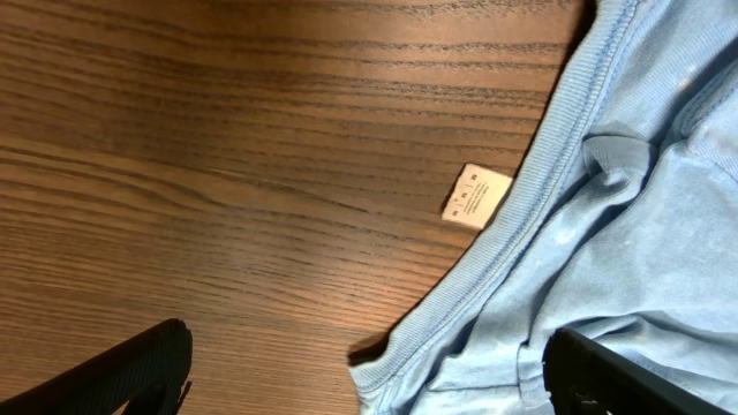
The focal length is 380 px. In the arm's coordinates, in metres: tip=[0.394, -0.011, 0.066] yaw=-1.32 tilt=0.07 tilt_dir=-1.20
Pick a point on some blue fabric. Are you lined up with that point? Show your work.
Blue fabric: at (603, 257)
Spot straight below the gripper: (356, 212)
Offset right in the image ≈ 0.107 m
Offset up in the image ≈ -0.017 m
Image right, in the arm's axes = (cos(yaw), sin(yaw)) = (cos(-1.32), sin(-1.32)) = (0.248, -0.969)
Image up, in the arm's axes = (-sin(yaw), cos(yaw)) = (0.969, 0.248)
Move = offset right × image right + offset up × image up = 0.107 × (0.248, -0.969) + (-0.017) × (0.969, 0.248) = (0.010, -0.108) m
Goal = tip + move = (0.394, -0.011) + (0.010, -0.108) = (0.404, -0.119) m
Length of the move = √(0.010² + (-0.108)²) = 0.108 m
Lined up (within 0.02 m)? 0.108 ≥ 0.02, so no
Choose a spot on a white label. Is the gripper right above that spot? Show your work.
White label: at (482, 185)
Spot straight below the gripper: (356, 212)
Offset right in the image ≈ 0.054 m
Offset up in the image ≈ 0.012 m
Image right, in the arm's axes = (cos(yaw), sin(yaw)) = (cos(-1.32), sin(-1.32)) = (0.248, -0.969)
Image up, in the arm's axes = (-sin(yaw), cos(yaw)) = (0.969, 0.248)
Move = offset right × image right + offset up × image up = 0.054 × (0.248, -0.969) + 0.012 × (0.969, 0.248) = (0.025, -0.049) m
Goal = tip + move = (0.394, -0.011) + (0.025, -0.049) = (0.419, -0.060) m
Length of the move = √(0.025² + (-0.049)²) = 0.055 m
Lined up (within 0.02 m)? 0.055 ≥ 0.02, so no
